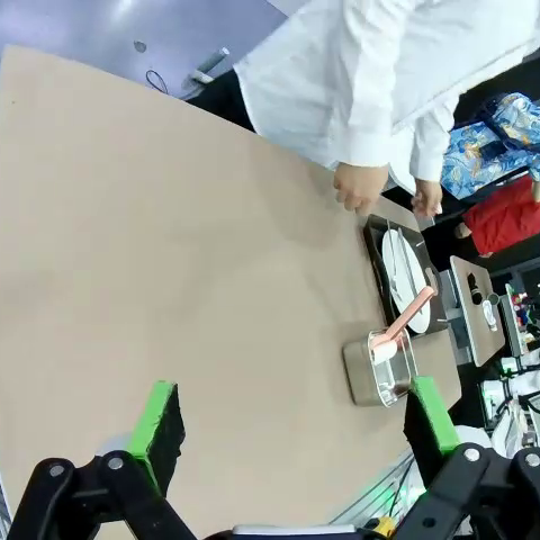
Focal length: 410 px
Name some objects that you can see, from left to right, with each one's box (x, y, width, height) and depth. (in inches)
1. metal container: [343, 328, 73, 79]; 23.9 in
2. black tray: [363, 215, 85, 120]; 35.8 in
3. white oval plate: [381, 230, 50, 104]; 36.3 in

